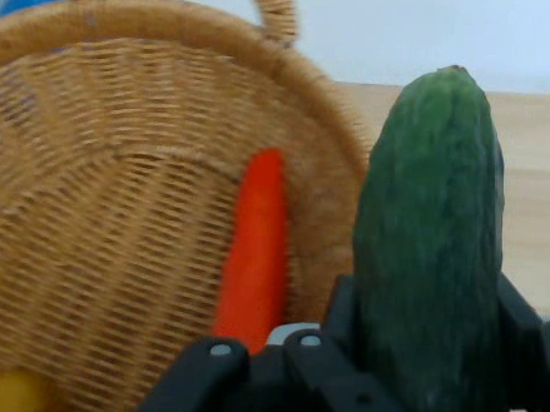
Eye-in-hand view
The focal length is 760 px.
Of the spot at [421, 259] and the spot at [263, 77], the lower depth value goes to the spot at [421, 259].
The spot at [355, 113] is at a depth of 34.2 centimeters.
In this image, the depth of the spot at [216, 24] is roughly 36.5 centimeters.
